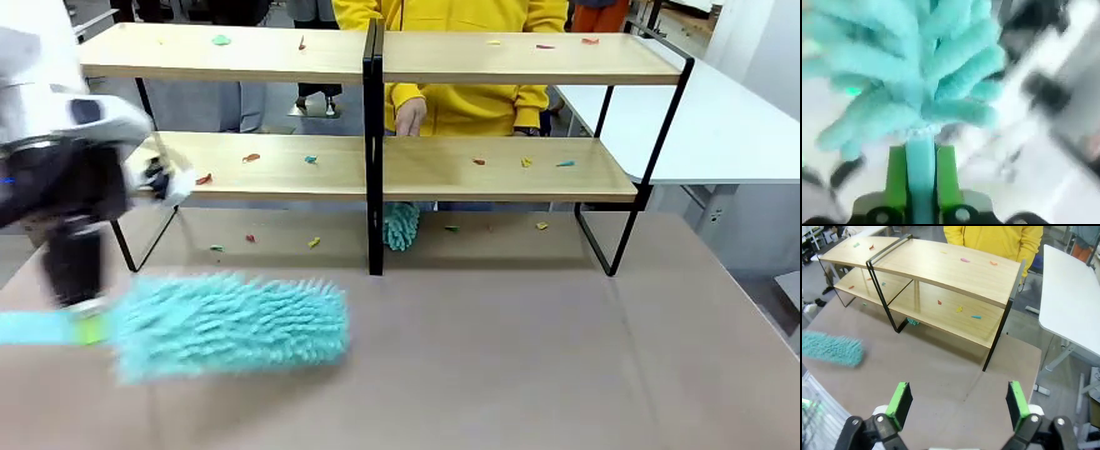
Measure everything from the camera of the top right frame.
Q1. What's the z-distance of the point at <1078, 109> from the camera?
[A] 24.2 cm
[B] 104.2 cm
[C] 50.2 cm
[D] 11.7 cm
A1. B

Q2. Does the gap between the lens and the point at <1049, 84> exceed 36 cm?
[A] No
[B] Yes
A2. B

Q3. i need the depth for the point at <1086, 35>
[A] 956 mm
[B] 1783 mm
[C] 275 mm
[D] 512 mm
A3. A

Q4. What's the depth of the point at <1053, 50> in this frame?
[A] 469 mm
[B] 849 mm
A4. B

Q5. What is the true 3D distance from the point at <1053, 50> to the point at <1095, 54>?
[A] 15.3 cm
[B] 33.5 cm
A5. B

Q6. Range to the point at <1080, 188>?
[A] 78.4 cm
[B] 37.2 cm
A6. A

